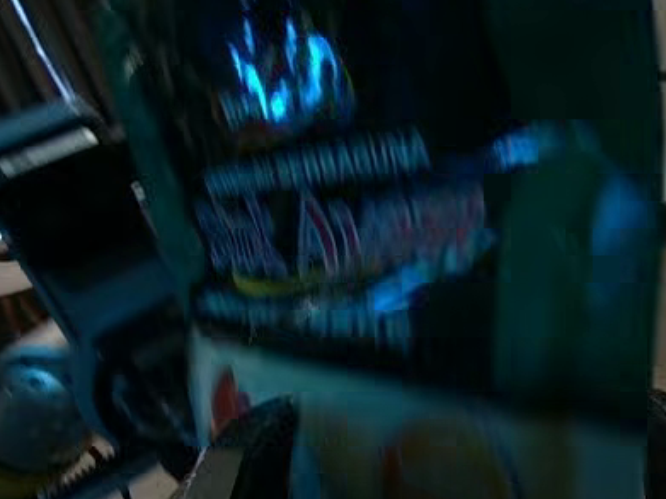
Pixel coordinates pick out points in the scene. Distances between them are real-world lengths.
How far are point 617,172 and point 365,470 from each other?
0.060 metres

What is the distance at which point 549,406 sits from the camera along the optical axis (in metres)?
0.084

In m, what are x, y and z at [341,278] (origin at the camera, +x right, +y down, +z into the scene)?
(0.001, 0.005, 0.109)

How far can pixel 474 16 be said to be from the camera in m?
0.083

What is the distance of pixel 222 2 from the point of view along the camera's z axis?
0.115m

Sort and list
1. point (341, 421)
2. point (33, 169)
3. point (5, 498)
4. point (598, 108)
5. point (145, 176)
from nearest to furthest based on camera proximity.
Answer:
1. point (598, 108)
2. point (341, 421)
3. point (145, 176)
4. point (33, 169)
5. point (5, 498)

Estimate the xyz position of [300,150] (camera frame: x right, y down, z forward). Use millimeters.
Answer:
(-5, -15, 110)

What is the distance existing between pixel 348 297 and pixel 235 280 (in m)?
0.031

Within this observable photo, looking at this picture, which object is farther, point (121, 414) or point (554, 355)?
point (121, 414)

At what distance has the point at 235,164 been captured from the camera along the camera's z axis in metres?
0.122

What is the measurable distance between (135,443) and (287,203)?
0.518 feet

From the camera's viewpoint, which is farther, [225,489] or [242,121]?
[242,121]

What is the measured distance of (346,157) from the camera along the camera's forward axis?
10.4 cm

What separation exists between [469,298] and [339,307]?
0.98 inches

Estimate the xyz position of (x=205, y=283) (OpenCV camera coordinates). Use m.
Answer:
(-0.025, 0.007, 0.140)

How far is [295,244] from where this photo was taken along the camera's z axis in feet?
0.377

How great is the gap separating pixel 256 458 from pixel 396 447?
0.026 m

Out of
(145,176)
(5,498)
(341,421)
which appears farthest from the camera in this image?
(5,498)

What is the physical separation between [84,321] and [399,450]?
0.188 metres

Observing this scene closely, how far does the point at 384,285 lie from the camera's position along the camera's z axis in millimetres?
102

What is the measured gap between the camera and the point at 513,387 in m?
0.088

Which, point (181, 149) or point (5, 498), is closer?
point (181, 149)

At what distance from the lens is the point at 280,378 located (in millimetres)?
121
